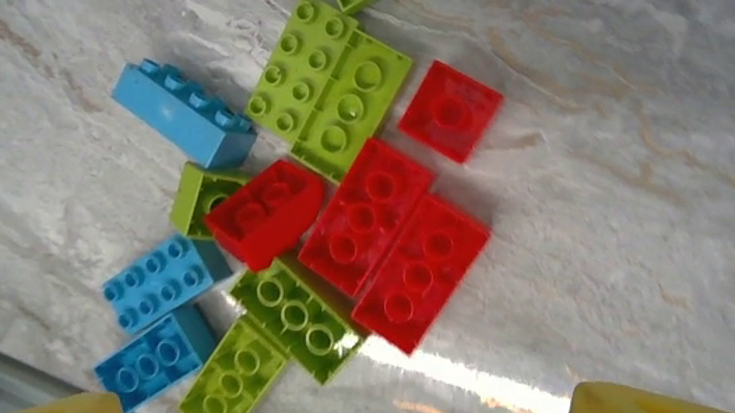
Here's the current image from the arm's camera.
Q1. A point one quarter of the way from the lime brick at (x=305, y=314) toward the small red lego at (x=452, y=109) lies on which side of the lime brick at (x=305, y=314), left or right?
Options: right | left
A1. right

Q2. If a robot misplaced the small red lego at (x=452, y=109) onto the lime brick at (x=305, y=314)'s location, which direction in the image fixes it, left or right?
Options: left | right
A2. right

